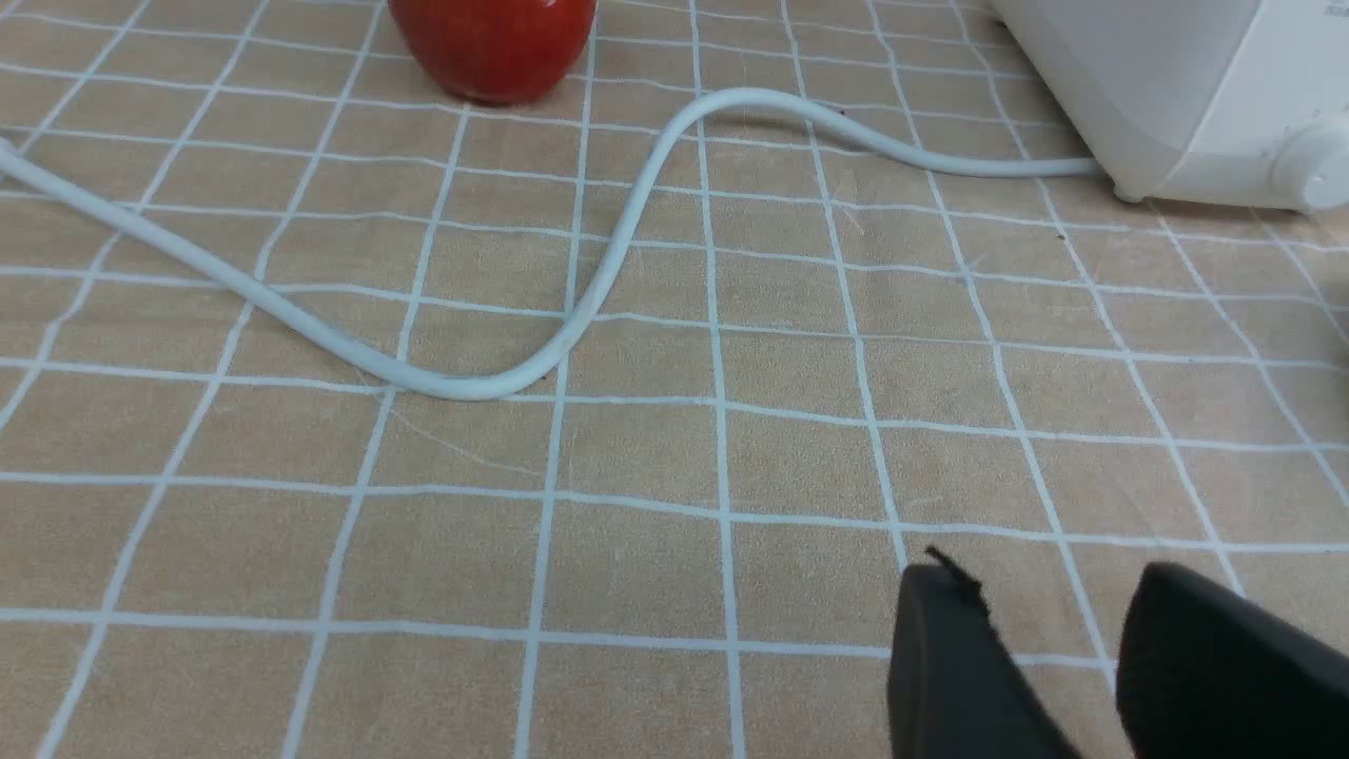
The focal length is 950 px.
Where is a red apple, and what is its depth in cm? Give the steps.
Position in the image: (491, 42)
Edge pixels: (411, 53), (581, 53)
Span in pixels = 581 - 411 = 170 px
Actual span ≈ 6.6 cm
Distance from the camera = focal length * actual span / span in pixels = 950 * 6.6 / 170 = 36.9 cm
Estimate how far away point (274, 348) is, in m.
0.28
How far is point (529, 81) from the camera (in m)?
0.38
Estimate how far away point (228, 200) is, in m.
0.33
